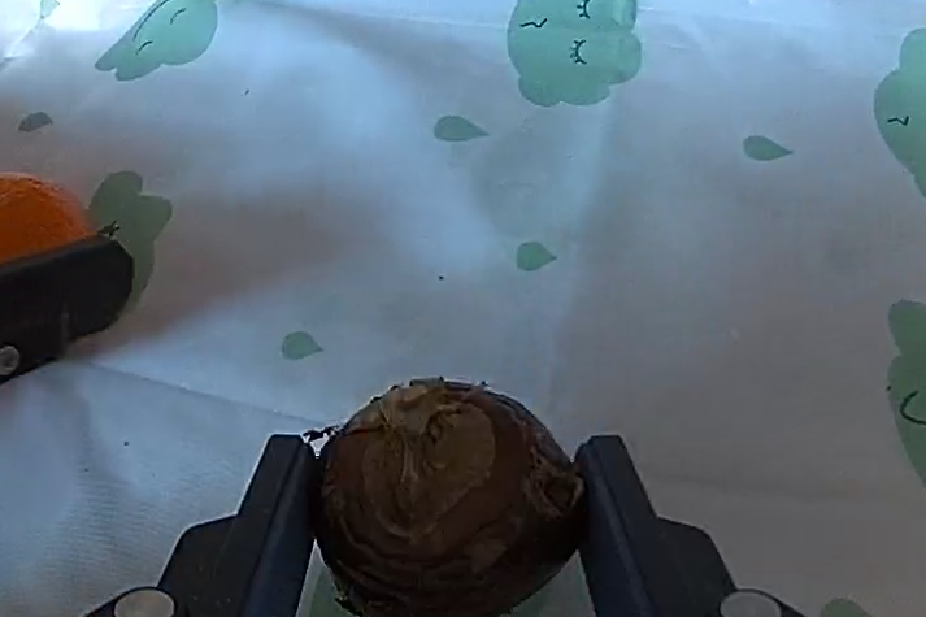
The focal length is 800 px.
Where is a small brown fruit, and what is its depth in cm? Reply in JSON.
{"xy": [447, 508], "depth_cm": 10.3}
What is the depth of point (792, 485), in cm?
13.6
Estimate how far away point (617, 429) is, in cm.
15.0
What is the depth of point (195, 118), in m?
0.24
